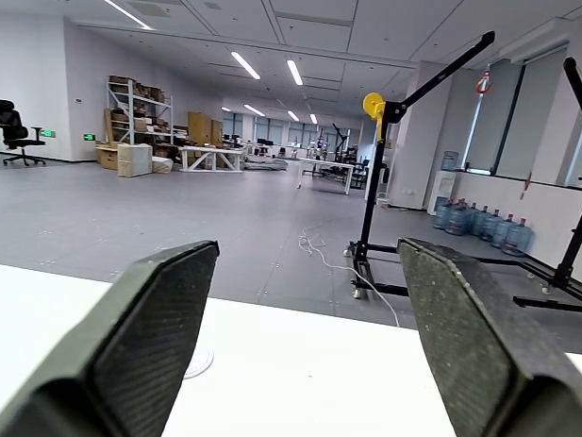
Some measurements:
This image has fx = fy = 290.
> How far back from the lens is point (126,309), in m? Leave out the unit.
0.058
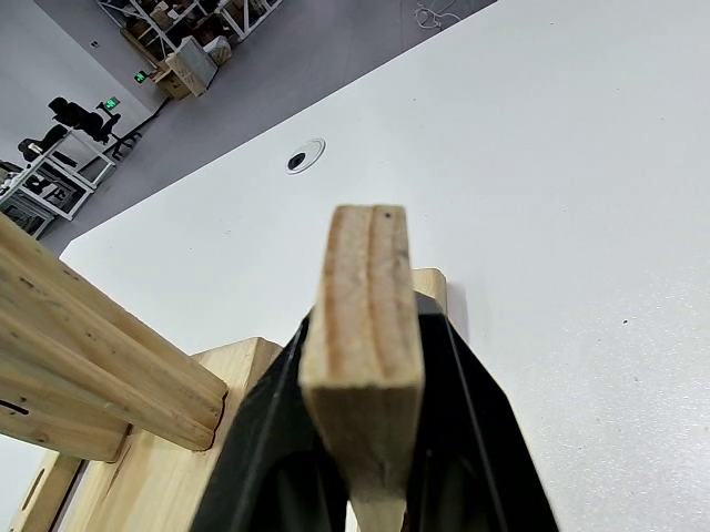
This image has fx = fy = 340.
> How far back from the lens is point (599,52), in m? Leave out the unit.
0.266
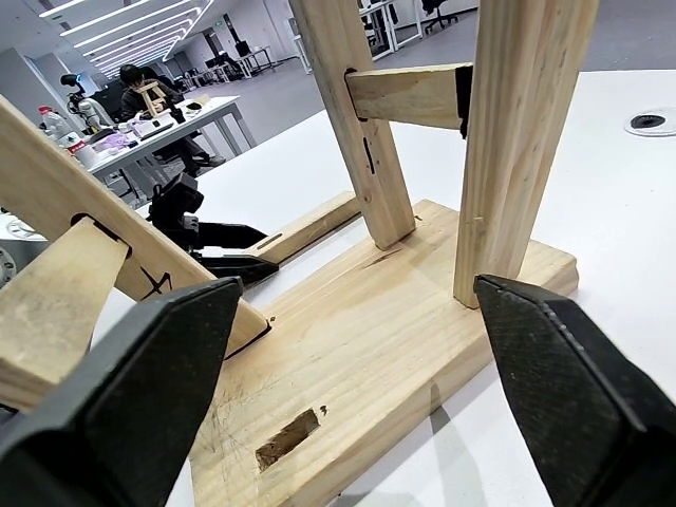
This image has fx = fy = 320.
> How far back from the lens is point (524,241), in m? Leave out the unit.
0.158
